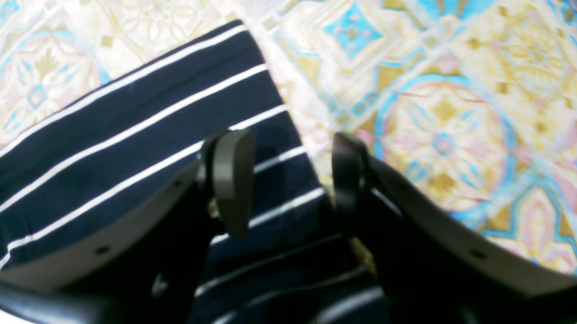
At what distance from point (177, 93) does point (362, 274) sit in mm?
150

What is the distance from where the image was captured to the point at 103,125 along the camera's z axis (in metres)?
0.14

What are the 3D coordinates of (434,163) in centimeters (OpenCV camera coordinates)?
(8.8, 0.0, 15.0)

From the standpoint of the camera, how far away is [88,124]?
14.0 cm

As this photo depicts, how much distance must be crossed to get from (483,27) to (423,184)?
0.11m

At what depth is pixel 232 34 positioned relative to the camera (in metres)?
0.15

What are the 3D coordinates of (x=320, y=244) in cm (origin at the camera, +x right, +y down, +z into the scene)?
(1.8, 4.7, 14.3)

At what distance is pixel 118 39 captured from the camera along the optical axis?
0.14 meters

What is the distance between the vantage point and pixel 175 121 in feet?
0.47

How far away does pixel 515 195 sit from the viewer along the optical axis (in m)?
0.15

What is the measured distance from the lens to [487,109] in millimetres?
154

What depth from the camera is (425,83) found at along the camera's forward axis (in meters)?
0.15

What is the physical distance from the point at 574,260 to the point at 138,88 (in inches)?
11.19

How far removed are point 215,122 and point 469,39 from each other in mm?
169

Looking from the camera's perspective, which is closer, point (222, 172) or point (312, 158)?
point (222, 172)

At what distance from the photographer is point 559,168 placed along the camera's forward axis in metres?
0.15

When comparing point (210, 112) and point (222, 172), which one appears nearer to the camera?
point (222, 172)

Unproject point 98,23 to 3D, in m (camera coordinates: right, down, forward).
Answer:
(-0.113, -0.082, 0.145)

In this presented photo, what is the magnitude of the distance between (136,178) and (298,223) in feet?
0.32

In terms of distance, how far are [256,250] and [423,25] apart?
0.17m

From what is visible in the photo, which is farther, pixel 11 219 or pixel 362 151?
pixel 11 219
